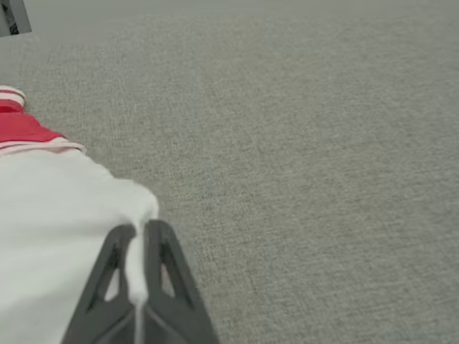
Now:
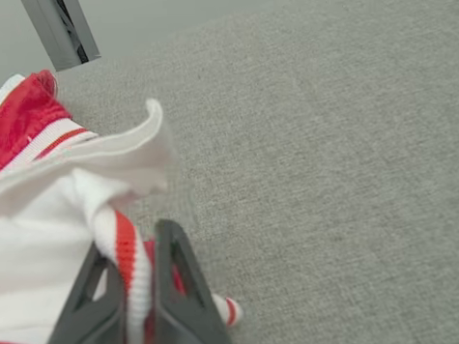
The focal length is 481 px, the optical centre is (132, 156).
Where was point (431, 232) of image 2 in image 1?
[283, 210]
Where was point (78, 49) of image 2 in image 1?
[10, 25]
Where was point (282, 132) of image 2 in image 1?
[180, 118]
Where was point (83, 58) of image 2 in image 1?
[14, 35]
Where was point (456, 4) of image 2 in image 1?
[345, 32]
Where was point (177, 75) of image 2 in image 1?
[97, 58]
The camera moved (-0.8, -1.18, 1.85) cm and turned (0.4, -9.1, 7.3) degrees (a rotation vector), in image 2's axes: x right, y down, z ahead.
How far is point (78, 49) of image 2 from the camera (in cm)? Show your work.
In image 1: (10, 25)
Lens distortion: small
Corrected for the turn = (10, 25) rotated by (-0.4, 9.1, -7.3) degrees = (74, 44)
Disparity in y = 44 - 49 = -5 px, too small to triangulate
Depth ~ 63.2 cm
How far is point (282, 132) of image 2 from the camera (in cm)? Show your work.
In image 1: (180, 118)
Lens distortion: small
Corrected for the turn = (180, 118) rotated by (-0.4, 9.1, -7.3) degrees = (254, 109)
Disparity in x = 254 - 282 = -28 px
Pixels from centre = 254 - 132 = 122 px
Depth = (focal length * move right - pixels from centre * move ahead) / disparity = (481 * (-0.8) - 122 * 1.85) / (-28) = (-384.8 - 225.7) / (-28) = -610.5 / (-28) = 21.8 cm
